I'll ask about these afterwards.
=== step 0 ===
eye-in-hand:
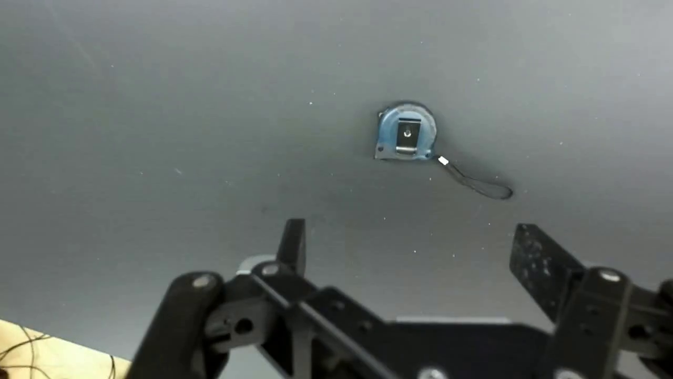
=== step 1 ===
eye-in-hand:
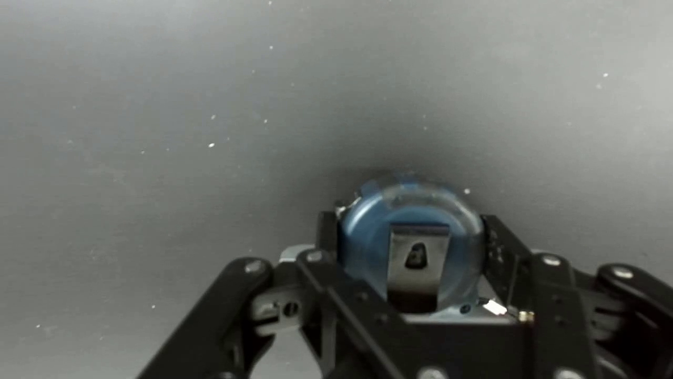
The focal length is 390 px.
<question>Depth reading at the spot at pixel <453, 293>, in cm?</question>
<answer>15.4 cm, roughly.</answer>
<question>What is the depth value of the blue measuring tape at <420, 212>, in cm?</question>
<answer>Roughly 14.7 cm.</answer>
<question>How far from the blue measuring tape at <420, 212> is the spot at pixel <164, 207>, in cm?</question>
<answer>I get 12.5 cm.</answer>
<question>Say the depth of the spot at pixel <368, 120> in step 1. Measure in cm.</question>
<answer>17.5 cm or so.</answer>
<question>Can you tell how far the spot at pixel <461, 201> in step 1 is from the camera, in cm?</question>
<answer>Maybe 15.0 cm.</answer>
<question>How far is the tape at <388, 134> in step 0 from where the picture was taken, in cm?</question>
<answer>The camera is 39.5 cm from the tape at <388, 134> in step 0.</answer>
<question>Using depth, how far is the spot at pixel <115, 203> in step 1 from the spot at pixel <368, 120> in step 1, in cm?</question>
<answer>They're about 13.1 cm apart.</answer>
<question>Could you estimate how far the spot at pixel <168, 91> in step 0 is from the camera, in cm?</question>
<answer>44.7 cm from the camera.</answer>
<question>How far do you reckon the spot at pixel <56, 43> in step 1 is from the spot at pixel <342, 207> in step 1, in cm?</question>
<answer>I'd say 14.5 cm.</answer>
